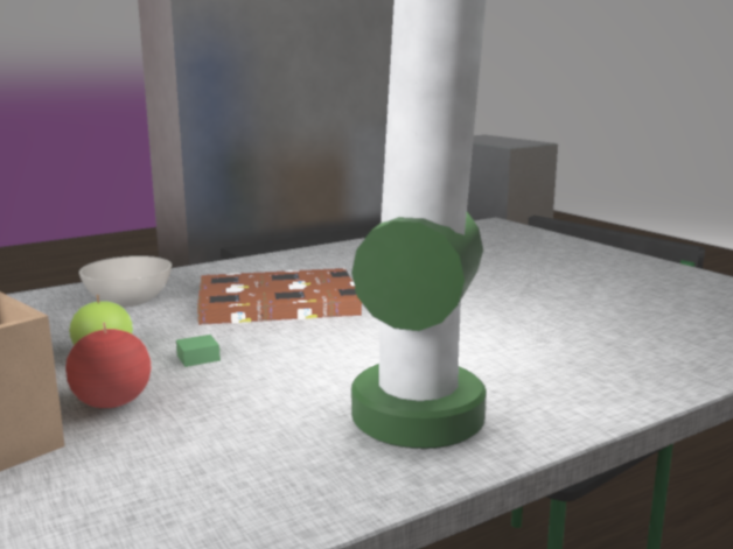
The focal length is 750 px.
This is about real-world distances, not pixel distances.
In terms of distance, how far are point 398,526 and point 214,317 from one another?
0.463 meters

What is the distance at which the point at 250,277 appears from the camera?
1.044 metres

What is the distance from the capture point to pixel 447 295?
602 mm

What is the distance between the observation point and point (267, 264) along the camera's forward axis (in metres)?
1.202

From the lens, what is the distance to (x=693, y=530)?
6.688ft

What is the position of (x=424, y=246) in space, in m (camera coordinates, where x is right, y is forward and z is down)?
(0.046, 0.596, -0.022)

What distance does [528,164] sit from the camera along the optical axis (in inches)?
90.88

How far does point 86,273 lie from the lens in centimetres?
101.5

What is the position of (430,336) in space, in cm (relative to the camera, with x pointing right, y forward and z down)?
(5.3, 63.7, 5.2)

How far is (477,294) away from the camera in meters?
1.050

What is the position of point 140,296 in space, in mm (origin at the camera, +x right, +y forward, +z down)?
(-297, 980, 29)

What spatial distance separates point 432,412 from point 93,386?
306mm

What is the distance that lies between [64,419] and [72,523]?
0.175 m

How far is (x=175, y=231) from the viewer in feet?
7.638

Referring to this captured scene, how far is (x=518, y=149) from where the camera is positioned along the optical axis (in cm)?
227.3
